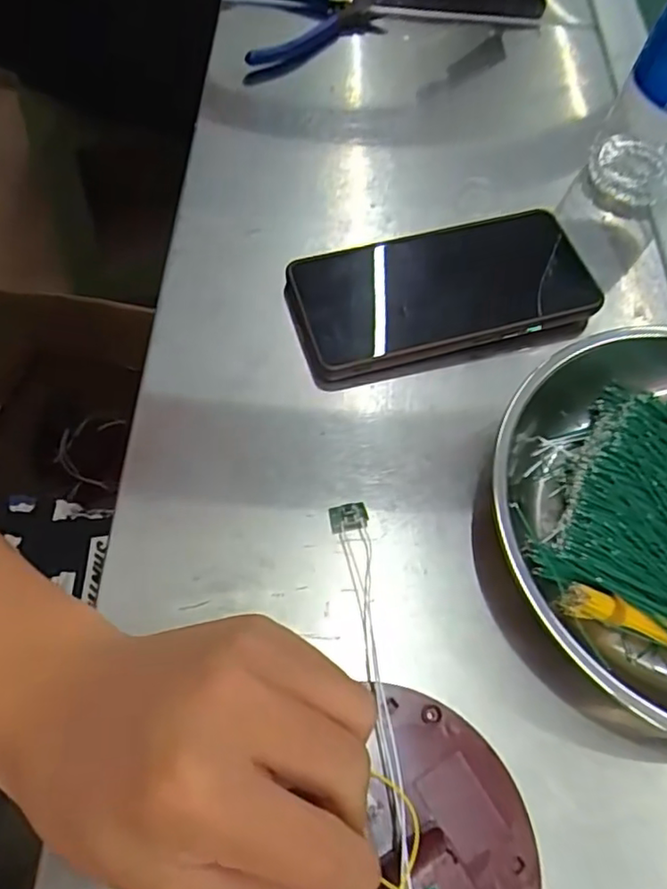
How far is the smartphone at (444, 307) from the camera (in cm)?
34.3
